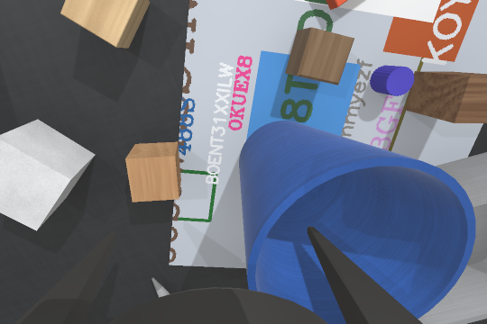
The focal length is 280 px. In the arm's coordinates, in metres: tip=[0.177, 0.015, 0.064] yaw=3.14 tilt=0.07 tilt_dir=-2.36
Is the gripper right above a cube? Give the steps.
Cube: at (154, 172)
Going straight down, the gripper lands at: (208, 186)
Offset right in the picture ≈ -0.033 m
Offset up in the picture ≈ 0.025 m
Picture right, in the arm's axes = (cos(yaw), sin(yaw)) = (cos(3.14), sin(3.14)) = (-1.000, 0.002)
Picture up, in the arm's axes = (-sin(yaw), cos(yaw)) = (-0.002, -1.000)
Move = offset right × picture right + offset up × picture up = -0.033 × (-1.000, 0.002) + 0.025 × (-0.002, -1.000) = (0.033, -0.025) m
Goal = tip + move = (0.177, 0.015) + (0.033, -0.025) = (0.210, -0.010) m
Distance to move = √(0.033² + (-0.025)²) = 0.041 m
Lined up (within 0.02 m)? 0.041 ≥ 0.02, so no
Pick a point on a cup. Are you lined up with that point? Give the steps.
Cup: at (354, 212)
Going straight down, the gripper lands at: (208, 186)
Offset right in the picture ≈ 0.082 m
Offset up in the picture ≈ 0.005 m (measured in the arm's xy plane; from this camera angle, the point appears below the landing spot)
Picture right, in the arm's axes = (cos(yaw), sin(yaw)) = (cos(3.14), sin(3.14)) = (-1.000, 0.002)
Picture up, in the arm's axes = (-sin(yaw), cos(yaw)) = (-0.002, -1.000)
Move = offset right × picture right + offset up × picture up = 0.082 × (-1.000, 0.002) + 0.005 × (-0.002, -1.000) = (-0.082, -0.005) m
Goal = tip + move = (0.177, 0.015) + (-0.082, -0.005) = (0.095, 0.010) m
Distance to move = √((-0.082)² + (-0.005)²) = 0.082 m
Lined up (within 0.02 m)? 0.082 ≥ 0.02, so no
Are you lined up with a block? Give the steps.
Block: at (459, 96)
Going straight down, the gripper lands at: (208, 186)
Offset right in the picture ≈ 0.139 m
Offset up in the picture ≈ 0.067 m
Picture right, in the arm's axes = (cos(yaw), sin(yaw)) = (cos(3.14), sin(3.14)) = (-1.000, 0.002)
Picture up, in the arm's axes = (-sin(yaw), cos(yaw)) = (-0.002, -1.000)
Move = offset right × picture right + offset up × picture up = 0.139 × (-1.000, 0.002) + 0.067 × (-0.002, -1.000) = (-0.139, -0.067) m
Goal = tip + move = (0.177, 0.015) + (-0.139, -0.067) = (0.038, -0.052) m
Distance to move = √((-0.139)² + (-0.067)²) = 0.154 m
Lined up (within 0.02 m)? 0.154 ≥ 0.02, so no
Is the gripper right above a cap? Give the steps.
Cap: at (391, 80)
Going straight down, the gripper lands at: (208, 186)
Offset right in the picture ≈ 0.112 m
Offset up in the picture ≈ 0.075 m
Picture right, in the arm's axes = (cos(yaw), sin(yaw)) = (cos(3.14), sin(3.14)) = (-1.000, 0.002)
Picture up, in the arm's axes = (-sin(yaw), cos(yaw)) = (-0.002, -1.000)
Move = offset right × picture right + offset up × picture up = 0.112 × (-1.000, 0.002) + 0.075 × (-0.002, -1.000) = (-0.112, -0.075) m
Goal = tip + move = (0.177, 0.015) + (-0.112, -0.075) = (0.065, -0.060) m
Distance to move = √((-0.112)² + (-0.075)²) = 0.135 m
Lined up (within 0.02 m)? 0.135 ≥ 0.02, so no
